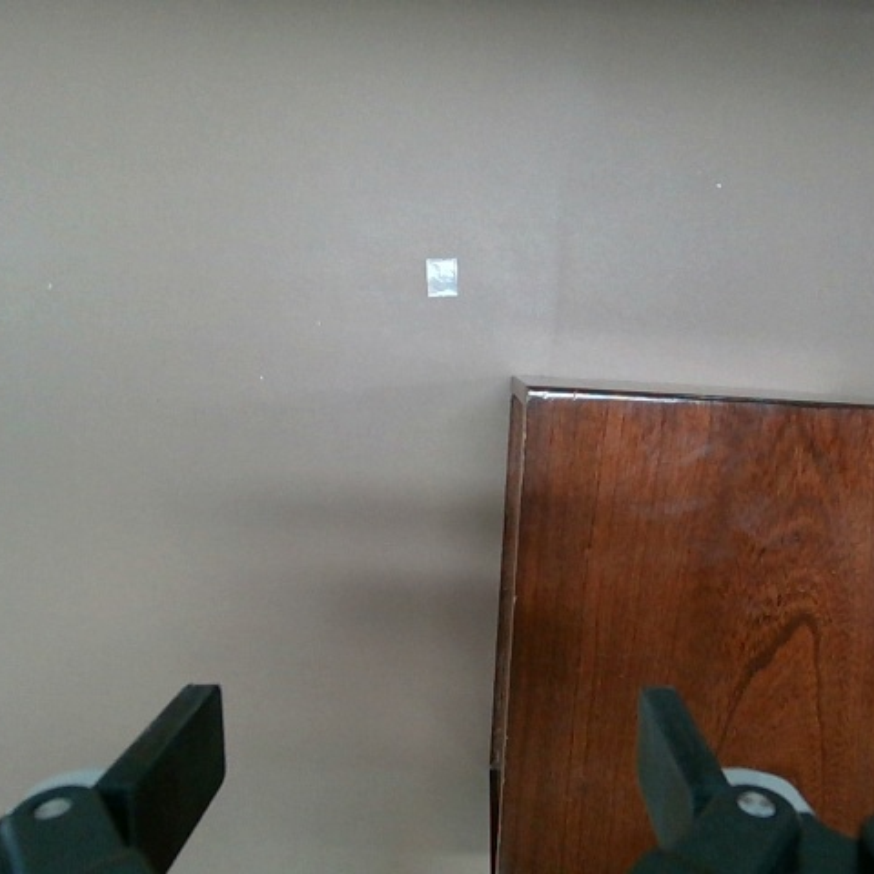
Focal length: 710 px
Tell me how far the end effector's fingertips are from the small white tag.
18 in

